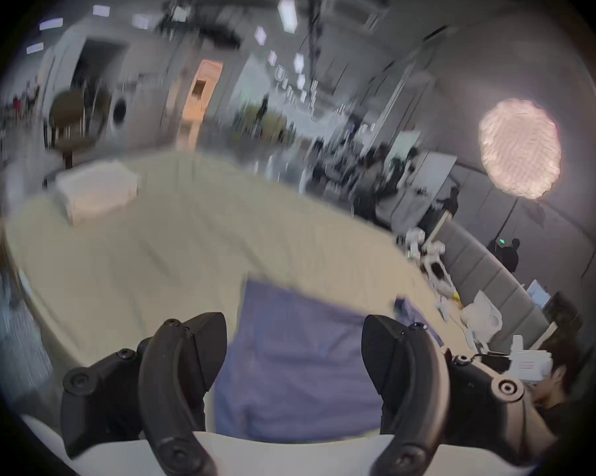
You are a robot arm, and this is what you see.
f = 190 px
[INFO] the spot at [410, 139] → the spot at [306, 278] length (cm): 440
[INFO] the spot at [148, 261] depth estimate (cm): 30
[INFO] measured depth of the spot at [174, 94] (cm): 435
